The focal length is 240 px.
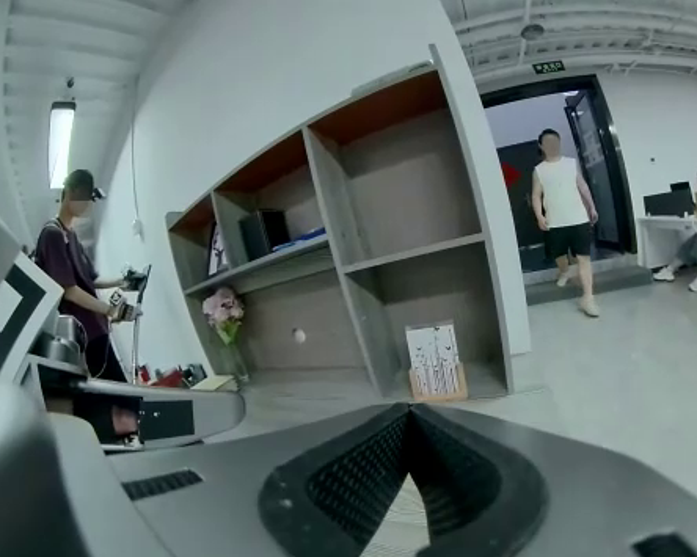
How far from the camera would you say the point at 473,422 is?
75 millimetres

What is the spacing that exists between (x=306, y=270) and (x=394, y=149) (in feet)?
1.165

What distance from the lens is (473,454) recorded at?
5.7 centimetres

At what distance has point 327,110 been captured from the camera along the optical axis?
38.3 centimetres

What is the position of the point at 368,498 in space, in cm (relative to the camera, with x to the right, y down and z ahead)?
(0.3, 8.2, 6.9)

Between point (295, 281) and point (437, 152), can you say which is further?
point (295, 281)

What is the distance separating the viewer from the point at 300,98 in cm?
55.5

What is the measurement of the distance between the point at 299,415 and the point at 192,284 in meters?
0.576

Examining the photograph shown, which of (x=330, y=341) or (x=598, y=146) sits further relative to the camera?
(x=598, y=146)

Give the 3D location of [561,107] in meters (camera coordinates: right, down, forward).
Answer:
(2.723, -2.462, 2.011)

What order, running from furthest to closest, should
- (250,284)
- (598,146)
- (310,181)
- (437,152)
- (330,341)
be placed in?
(598,146)
(250,284)
(330,341)
(310,181)
(437,152)

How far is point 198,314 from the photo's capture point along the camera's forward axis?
0.766 meters

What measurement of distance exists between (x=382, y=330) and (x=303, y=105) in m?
0.594

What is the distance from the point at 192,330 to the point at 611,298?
339.7 cm

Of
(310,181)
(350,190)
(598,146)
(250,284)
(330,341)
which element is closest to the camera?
(350,190)

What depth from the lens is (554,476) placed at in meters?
0.035

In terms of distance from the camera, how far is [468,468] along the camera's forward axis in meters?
0.057

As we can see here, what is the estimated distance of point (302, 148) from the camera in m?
0.488

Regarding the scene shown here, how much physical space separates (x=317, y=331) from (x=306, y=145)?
0.469 metres

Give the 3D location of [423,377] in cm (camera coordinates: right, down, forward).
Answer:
(13.3, 18.5, 40.2)

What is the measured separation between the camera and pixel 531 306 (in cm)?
204.9

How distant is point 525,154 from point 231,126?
3761 millimetres

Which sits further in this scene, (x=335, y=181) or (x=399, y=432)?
(x=335, y=181)
